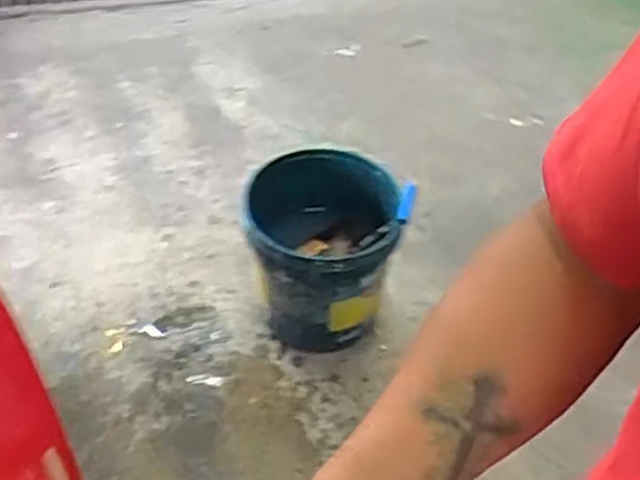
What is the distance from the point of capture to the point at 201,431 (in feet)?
4.980

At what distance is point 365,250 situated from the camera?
1424 millimetres

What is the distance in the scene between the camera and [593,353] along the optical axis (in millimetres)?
461

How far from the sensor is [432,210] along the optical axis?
1901 millimetres

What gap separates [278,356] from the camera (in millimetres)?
1630

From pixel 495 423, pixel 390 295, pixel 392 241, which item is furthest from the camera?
pixel 390 295

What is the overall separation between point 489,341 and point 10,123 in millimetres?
1982

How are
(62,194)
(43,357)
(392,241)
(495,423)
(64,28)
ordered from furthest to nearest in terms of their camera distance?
(64,28) → (62,194) → (43,357) → (392,241) → (495,423)

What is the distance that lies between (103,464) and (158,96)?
46.58 inches

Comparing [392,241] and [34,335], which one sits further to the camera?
[34,335]

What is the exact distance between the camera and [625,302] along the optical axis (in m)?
0.460

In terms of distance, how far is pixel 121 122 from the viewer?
214.4cm

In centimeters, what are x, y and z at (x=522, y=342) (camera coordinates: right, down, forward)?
(11.8, 6.0, 45.1)

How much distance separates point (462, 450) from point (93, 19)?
246.8cm

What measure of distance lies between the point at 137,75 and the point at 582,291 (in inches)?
81.83

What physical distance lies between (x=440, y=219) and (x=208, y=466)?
81.8 cm

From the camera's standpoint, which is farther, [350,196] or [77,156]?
[77,156]

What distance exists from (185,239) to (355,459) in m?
1.441

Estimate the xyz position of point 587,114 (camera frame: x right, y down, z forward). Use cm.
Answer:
(15.3, -7.2, 44.4)

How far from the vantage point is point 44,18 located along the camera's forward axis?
2634 millimetres

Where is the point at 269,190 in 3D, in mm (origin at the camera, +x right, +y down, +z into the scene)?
(-105, -103, 1620)

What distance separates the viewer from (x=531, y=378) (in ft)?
1.477

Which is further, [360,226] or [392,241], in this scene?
[360,226]
